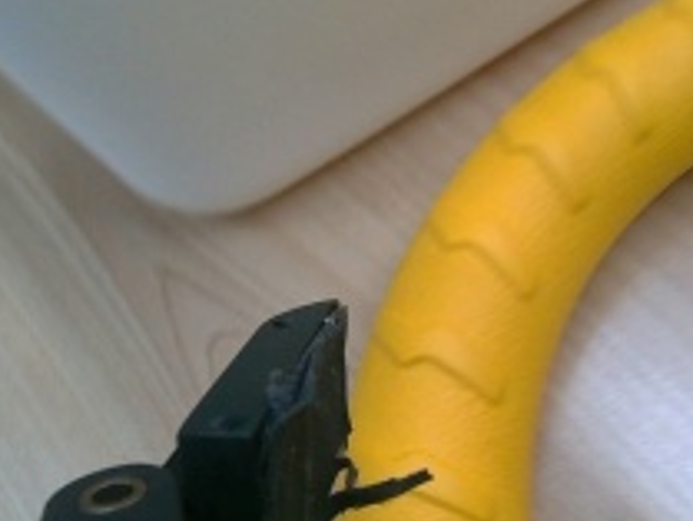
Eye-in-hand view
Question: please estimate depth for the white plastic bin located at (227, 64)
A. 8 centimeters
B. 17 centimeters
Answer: B

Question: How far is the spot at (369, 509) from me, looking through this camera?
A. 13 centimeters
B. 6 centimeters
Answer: A

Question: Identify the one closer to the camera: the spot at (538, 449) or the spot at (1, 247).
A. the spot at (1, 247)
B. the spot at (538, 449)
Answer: B

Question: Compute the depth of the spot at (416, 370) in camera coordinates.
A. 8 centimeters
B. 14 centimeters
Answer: B

